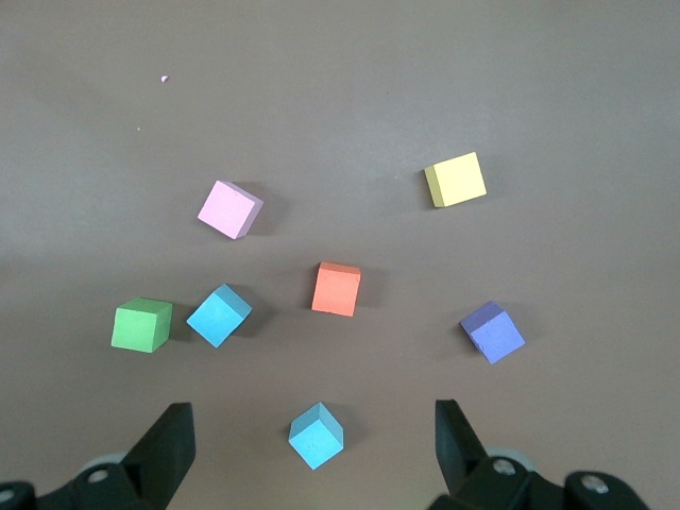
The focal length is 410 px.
Operator: Sweeping a sheet leftward across the whole view, which ends up covered first: the cyan block at (223, 312) or the orange block at (338, 281)? Format: JSON
Robot: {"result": "the orange block"}
Operator: If this photo were flipped vertically, which side would the green block at (142, 319) be on, right or left? Format: JSON
Robot: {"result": "left"}
Operator: Suppose the pink block at (230, 209) leans over sideways onto the orange block at (338, 281). Which side of the pink block at (230, 209) should be propped, left or right, camera's view? Format: JSON
Robot: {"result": "right"}
Operator: If the camera pans left, does the cyan block at (223, 312) leave the frame earlier or later than whatever is at the centre right now? Format: JSON
Robot: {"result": "later"}
